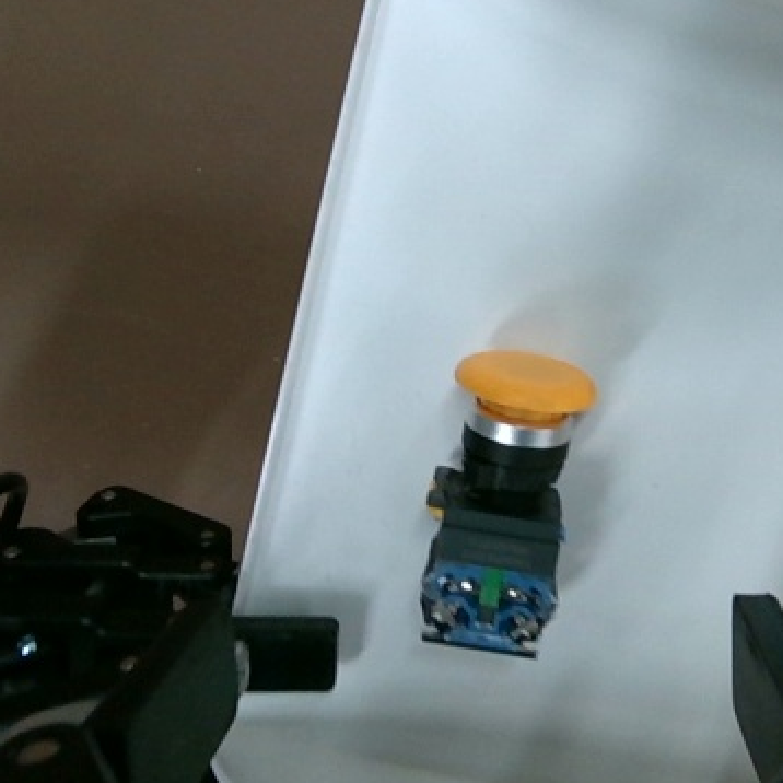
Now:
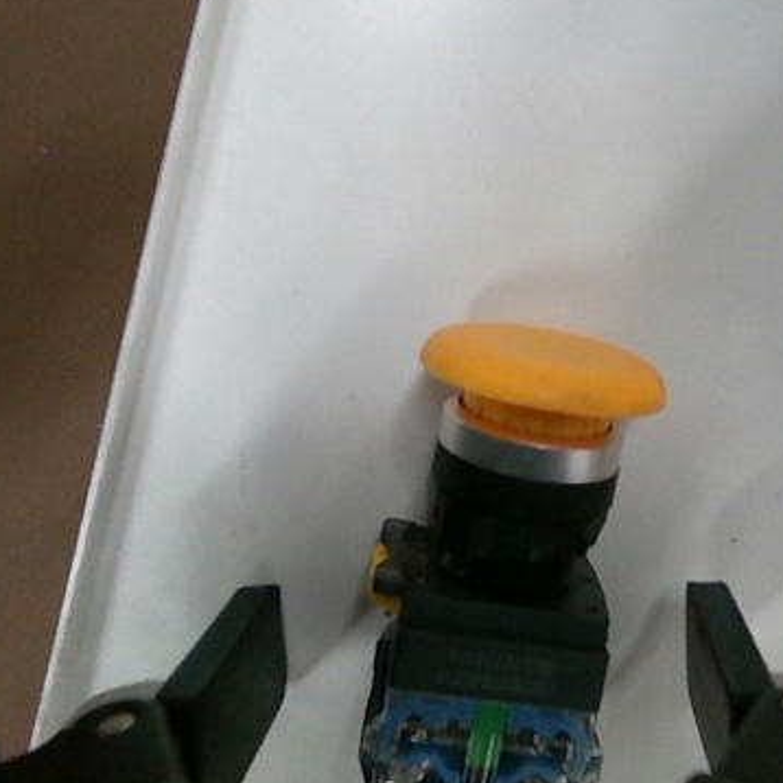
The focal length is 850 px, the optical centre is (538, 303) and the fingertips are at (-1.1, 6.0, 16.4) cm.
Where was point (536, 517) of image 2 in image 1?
[519, 466]
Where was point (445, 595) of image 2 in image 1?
[467, 510]
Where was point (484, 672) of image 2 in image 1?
[489, 552]
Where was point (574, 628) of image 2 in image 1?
[541, 531]
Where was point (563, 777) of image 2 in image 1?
[534, 614]
